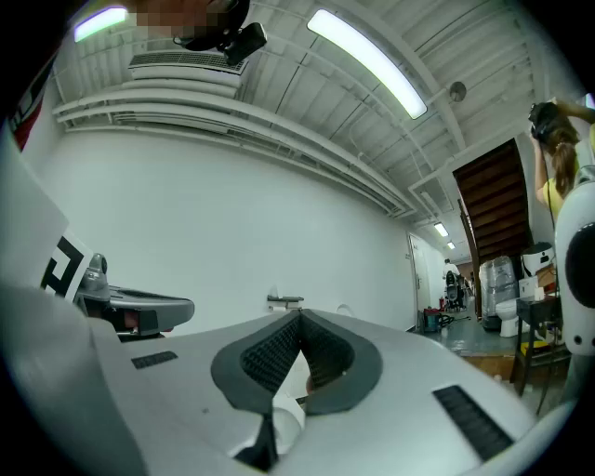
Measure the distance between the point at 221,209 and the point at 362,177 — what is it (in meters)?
1.796

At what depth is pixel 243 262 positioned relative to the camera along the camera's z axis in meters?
1.133

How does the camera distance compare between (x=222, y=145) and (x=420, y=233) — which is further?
(x=420, y=233)

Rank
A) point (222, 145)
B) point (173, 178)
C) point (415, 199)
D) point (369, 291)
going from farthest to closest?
point (415, 199), point (369, 291), point (222, 145), point (173, 178)

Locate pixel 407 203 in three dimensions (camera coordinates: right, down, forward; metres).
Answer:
(1.977, -0.656, 2.162)

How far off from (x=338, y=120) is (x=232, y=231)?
1.758m

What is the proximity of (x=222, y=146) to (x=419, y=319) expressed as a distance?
14.941 ft

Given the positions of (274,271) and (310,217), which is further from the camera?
(310,217)

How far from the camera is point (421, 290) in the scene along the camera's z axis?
8.787 feet

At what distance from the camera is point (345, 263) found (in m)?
1.683

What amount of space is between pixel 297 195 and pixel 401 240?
2.556m

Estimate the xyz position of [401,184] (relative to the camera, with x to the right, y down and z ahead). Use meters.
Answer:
(1.939, -1.040, 2.245)

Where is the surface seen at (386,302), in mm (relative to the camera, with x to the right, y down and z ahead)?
(1355, 996, 1885)

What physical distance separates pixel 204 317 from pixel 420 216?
4449 millimetres

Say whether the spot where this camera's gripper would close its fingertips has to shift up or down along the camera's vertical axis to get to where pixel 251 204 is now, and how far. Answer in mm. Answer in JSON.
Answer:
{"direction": "up", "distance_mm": 398}

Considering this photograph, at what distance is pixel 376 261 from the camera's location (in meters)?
2.021

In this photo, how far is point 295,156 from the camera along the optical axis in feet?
5.429

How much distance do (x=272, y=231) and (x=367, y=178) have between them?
1666 mm

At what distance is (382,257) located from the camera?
2138 millimetres

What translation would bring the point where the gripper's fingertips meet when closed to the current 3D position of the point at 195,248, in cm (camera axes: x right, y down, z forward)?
(-82.7, 2.5, 87.3)

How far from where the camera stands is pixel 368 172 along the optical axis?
5.414 ft

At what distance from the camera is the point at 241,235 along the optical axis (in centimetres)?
119.2

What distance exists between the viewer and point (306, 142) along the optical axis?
66.90 inches

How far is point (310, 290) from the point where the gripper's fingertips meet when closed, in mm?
1333

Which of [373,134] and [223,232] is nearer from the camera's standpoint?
[223,232]

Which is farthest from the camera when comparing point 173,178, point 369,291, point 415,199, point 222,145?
point 415,199

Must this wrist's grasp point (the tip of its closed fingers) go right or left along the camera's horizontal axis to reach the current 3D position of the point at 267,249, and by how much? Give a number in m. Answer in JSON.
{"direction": "left", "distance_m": 0.289}
